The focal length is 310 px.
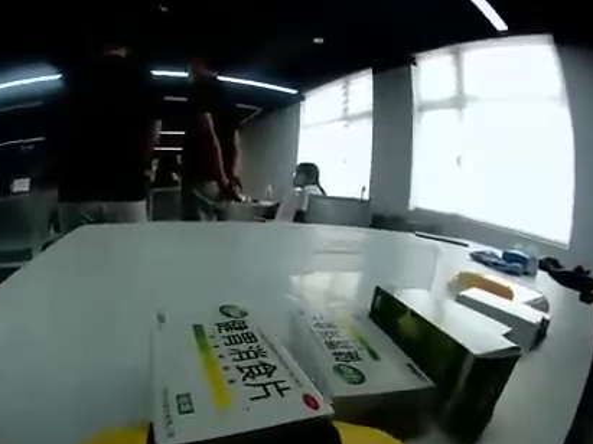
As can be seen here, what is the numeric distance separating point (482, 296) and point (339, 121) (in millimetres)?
4384

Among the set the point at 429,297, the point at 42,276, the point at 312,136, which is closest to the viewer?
the point at 429,297

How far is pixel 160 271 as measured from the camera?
417 mm

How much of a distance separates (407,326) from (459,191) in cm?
303.4

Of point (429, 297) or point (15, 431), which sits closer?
point (15, 431)

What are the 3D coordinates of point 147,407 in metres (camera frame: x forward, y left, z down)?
(0.134, 0.083, 0.103)

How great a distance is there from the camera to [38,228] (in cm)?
165.6

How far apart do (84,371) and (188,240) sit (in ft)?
1.90

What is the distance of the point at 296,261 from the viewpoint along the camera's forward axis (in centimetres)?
55.9

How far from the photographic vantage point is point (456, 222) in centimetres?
275.1

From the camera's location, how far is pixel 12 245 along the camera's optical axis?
4.671 feet

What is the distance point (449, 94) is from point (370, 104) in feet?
4.09

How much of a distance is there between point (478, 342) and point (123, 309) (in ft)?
1.02

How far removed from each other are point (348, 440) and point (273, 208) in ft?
11.91

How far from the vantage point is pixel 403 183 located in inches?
131.98

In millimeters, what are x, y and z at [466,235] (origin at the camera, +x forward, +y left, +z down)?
(2634, -1661, 52)

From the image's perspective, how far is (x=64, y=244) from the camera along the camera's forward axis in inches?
22.77

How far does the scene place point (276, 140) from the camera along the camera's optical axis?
236.48 inches

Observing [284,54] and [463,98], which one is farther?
[284,54]

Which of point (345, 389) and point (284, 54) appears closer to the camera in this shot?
point (345, 389)

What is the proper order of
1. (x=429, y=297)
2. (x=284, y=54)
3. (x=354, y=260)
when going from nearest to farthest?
(x=429, y=297)
(x=354, y=260)
(x=284, y=54)

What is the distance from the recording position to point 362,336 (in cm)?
19.3

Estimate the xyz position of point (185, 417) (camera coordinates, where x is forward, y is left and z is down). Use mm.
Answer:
(80, 36, 64)
